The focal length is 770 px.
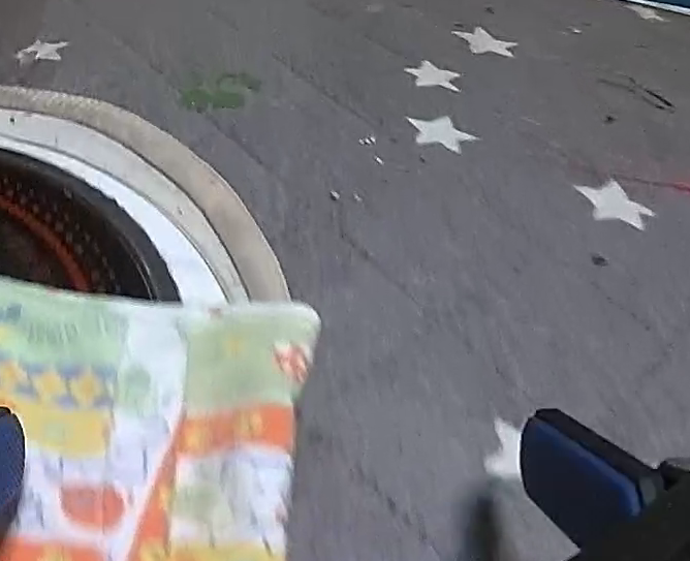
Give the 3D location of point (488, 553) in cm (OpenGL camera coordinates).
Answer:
(3.4, -6.3, -16.8)

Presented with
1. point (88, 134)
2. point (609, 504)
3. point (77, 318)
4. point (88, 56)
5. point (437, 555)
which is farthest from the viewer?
point (88, 56)

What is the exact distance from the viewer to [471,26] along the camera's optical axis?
0.370 meters

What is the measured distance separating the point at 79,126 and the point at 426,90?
0.142 meters

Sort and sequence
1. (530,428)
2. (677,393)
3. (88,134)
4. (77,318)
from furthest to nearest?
(88,134)
(677,393)
(77,318)
(530,428)

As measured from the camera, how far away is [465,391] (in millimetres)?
203

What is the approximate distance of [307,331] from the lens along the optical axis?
0.648 feet

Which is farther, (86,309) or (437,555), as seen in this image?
(86,309)

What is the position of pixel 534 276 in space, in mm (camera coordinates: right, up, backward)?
(60, 1, -239)

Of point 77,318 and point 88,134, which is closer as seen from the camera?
point 77,318

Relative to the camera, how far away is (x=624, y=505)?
4.00 inches

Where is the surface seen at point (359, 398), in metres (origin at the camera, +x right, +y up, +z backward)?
(0.004, -0.030, -0.198)

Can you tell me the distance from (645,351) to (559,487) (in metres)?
0.111

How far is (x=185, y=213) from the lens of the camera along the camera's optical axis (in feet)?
0.804

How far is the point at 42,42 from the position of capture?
12.67 inches

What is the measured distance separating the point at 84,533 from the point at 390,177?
16.5 cm

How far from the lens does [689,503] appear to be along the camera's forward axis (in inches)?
3.35

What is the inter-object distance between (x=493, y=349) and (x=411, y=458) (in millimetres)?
45

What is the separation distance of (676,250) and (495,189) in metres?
0.069

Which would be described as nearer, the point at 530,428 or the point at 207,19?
the point at 530,428

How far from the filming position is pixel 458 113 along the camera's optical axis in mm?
304

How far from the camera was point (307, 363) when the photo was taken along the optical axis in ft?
0.628

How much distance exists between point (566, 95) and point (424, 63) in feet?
0.216
